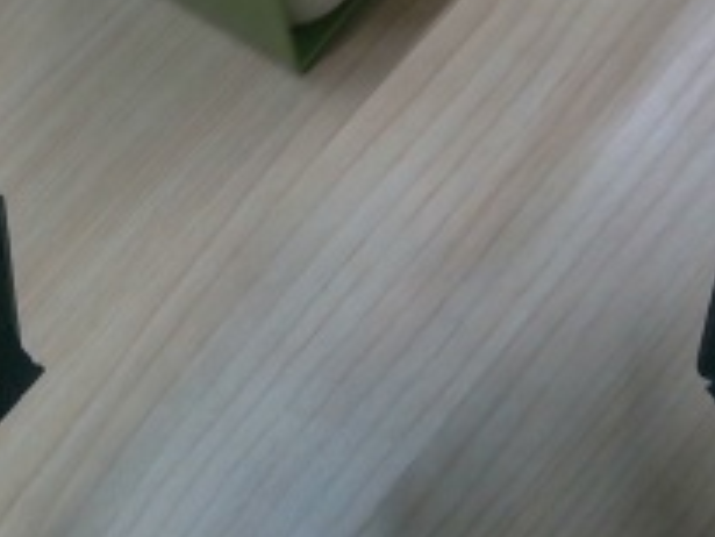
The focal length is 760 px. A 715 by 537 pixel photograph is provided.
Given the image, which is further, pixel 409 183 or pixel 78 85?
pixel 78 85

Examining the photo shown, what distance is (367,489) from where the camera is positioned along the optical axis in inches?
5.40

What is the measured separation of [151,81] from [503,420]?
0.421ft

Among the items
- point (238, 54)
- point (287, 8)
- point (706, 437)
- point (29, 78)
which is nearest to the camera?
point (706, 437)

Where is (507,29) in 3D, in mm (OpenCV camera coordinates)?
(32, -52, 164)

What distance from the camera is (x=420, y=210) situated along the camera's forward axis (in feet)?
0.51

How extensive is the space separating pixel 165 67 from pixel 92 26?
0.128ft

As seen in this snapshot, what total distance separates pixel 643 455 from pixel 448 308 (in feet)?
0.13

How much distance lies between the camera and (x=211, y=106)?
0.19 meters

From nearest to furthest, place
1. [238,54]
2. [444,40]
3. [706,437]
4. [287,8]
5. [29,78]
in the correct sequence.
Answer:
1. [706,437]
2. [287,8]
3. [444,40]
4. [238,54]
5. [29,78]

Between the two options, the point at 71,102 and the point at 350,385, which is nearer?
the point at 350,385

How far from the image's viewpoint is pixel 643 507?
122 millimetres

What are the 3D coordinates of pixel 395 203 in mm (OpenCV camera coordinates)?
(8, -13, 157)

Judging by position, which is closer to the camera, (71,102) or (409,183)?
(409,183)

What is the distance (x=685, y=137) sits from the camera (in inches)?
5.55

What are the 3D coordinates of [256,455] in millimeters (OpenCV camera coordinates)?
(-20, 36, 147)

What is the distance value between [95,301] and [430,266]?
0.08 meters

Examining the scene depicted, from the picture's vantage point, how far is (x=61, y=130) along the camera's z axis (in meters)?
0.20

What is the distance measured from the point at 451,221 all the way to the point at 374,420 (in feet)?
0.14

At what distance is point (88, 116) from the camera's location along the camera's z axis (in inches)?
7.97

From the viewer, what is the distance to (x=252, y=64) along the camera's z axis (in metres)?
0.19

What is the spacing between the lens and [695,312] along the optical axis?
5.09 inches

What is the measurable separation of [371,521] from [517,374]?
1.41 inches
